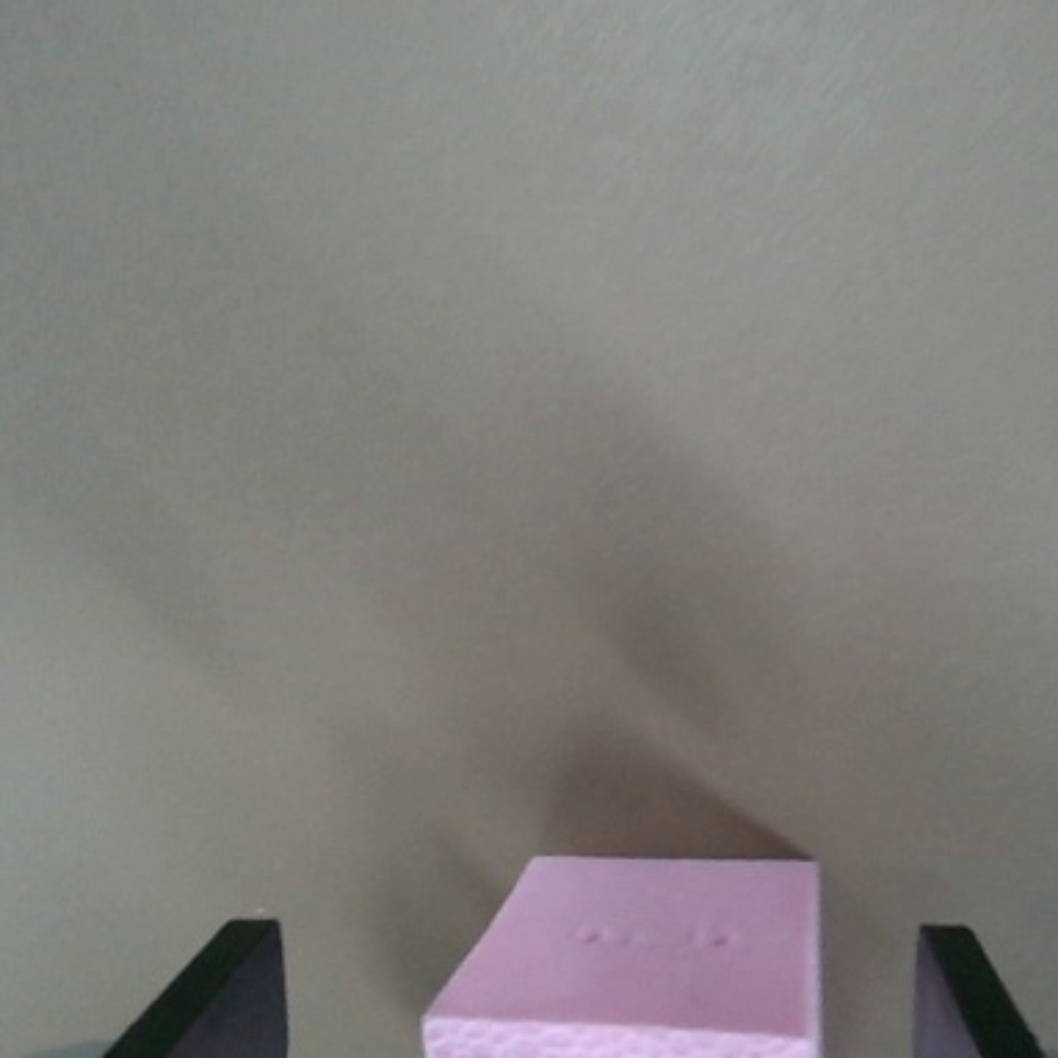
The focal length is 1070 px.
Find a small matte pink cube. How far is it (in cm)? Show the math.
Pixel: (622, 1045)
Endpoints: (426, 1044), (819, 1044)
Span in the image = 819 - 426 = 393 px
True span ≈ 6.1 cm
Distance from the camera = focal length × true span / span in the image = 1070 × 6.1 / 393 = 16.6 cm
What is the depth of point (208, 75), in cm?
20.4
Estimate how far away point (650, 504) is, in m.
0.209
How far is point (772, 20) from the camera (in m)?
0.190
